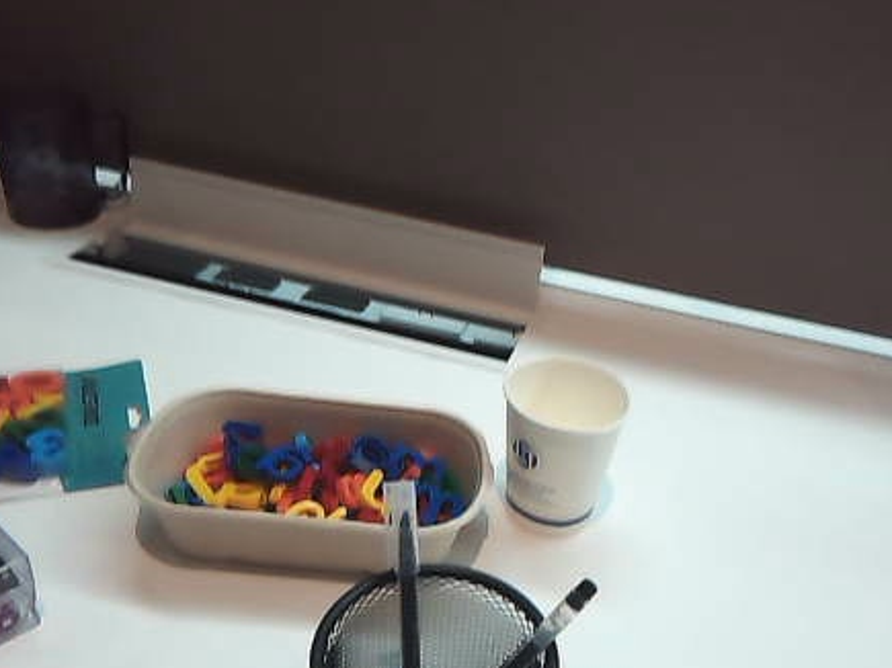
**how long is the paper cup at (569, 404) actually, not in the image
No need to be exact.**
9 cm.

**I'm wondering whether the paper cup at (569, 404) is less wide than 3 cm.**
No.

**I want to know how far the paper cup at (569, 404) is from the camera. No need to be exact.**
55 cm.

